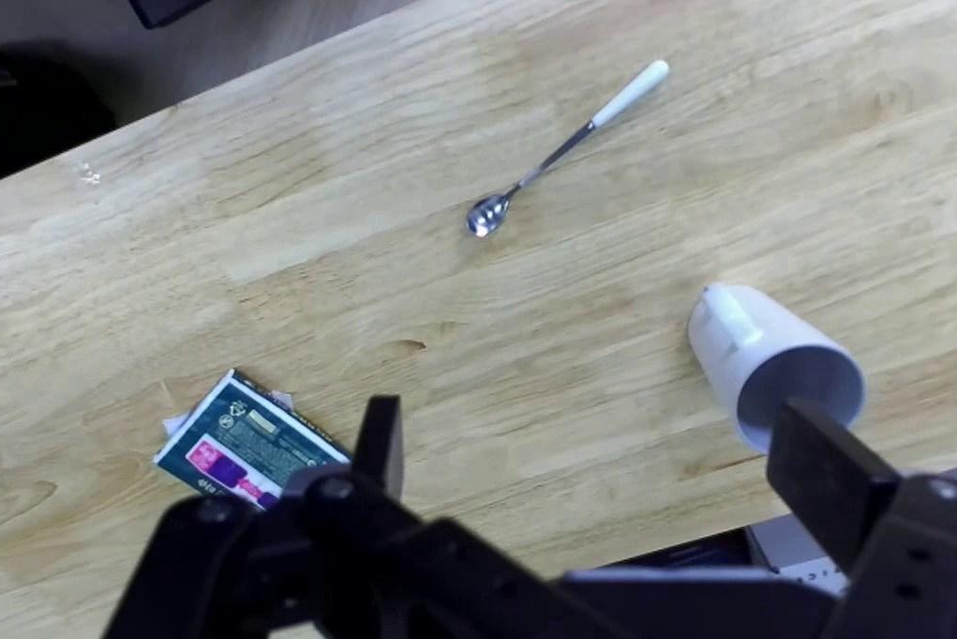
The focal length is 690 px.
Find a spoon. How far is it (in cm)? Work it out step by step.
Location: (485, 217)
Edge pixels: (470, 230), (661, 60)
Size in the image = √((661 - 470)² + (230 - 60)²) = 256 px
Actual size ≈ 17.5 cm
Depth = focal length · actual size / size in the image = 690 · 17.5 / 256 = 47.2 cm
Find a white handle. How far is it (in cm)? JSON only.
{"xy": [651, 76], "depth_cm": 47.1}
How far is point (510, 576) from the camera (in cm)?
8.7
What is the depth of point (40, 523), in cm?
65.3
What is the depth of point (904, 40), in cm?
46.6
